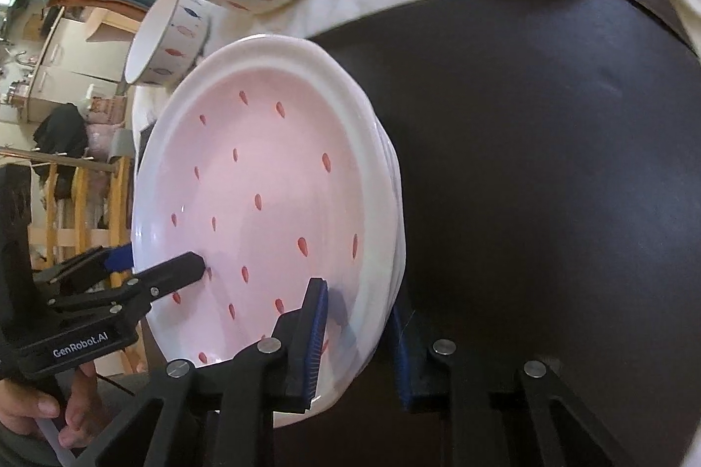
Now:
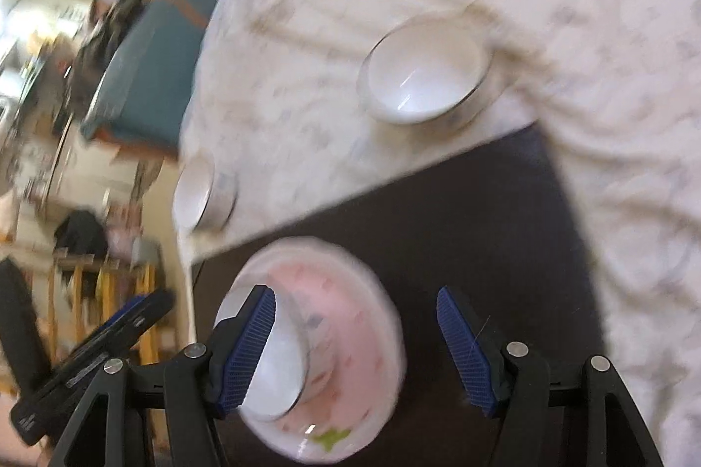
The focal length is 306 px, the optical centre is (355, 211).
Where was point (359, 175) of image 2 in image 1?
out of view
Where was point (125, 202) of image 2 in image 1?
[109, 97]
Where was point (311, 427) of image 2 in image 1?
hidden
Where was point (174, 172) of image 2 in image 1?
hidden
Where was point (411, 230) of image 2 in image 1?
[487, 60]
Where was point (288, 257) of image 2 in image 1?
[260, 80]
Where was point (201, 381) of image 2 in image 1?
on the gripper
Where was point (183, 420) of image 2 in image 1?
on the gripper
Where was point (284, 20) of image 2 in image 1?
out of view
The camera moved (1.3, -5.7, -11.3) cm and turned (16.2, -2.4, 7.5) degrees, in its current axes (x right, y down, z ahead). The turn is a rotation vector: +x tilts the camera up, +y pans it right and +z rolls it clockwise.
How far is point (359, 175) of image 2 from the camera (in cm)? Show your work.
In image 1: out of view, so can't triangulate
Estimated depth: about 28.5 cm
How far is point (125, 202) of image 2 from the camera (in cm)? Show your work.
In image 1: (109, 97)
Lens distortion: too large to triangulate
Estimated depth: about 188.3 cm
